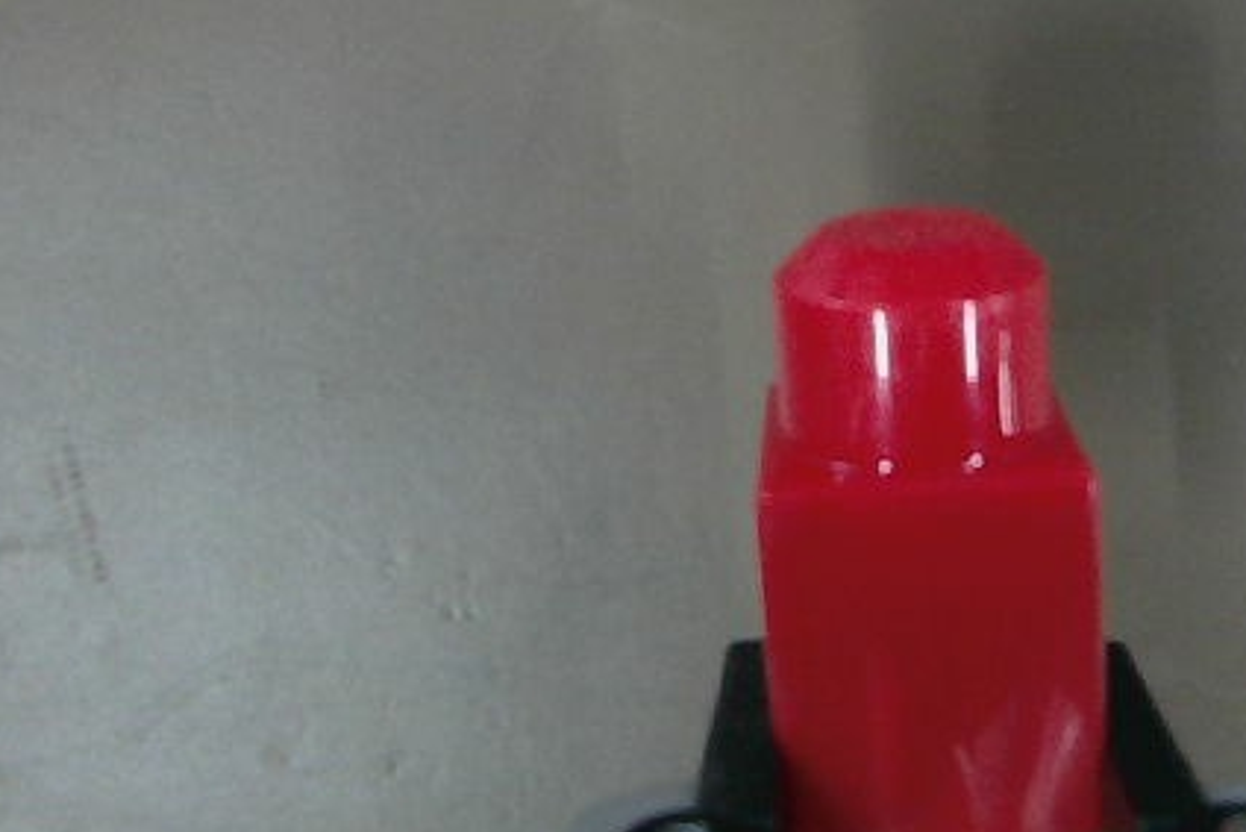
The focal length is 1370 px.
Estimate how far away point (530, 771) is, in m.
0.202
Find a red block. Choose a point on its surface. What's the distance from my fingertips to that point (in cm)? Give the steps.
Where the fingertips would meet: at (926, 724), depth ≈ 16.0 cm
Red block: at (927, 480), depth ≈ 13.1 cm
Ahead = object depth - fingertip depth = 13.1 - 16.0 = -2.9 cm
Right of the fingertips ≈ -0.2 cm
Down from the fingertips ≈ -3.4 cm
Total distance = sqrt(ahead^2 + right^2 + down^2) = sqrt((-2.9)^2 + (-0.2)^2 + (-3.4)^2) = 4.5 cm
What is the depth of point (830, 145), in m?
0.188
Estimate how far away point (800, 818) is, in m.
0.133
